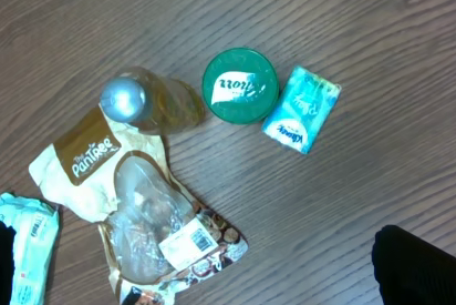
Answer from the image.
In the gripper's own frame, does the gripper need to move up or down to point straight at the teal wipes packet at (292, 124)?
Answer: down
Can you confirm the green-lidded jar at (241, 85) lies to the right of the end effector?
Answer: yes
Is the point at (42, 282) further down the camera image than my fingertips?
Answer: yes
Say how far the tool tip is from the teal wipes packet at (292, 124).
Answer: 27 centimeters
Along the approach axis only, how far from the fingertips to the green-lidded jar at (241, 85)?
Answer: 21 centimeters
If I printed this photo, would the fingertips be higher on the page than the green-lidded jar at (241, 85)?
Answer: no
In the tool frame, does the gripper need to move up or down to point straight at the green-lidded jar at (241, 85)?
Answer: down
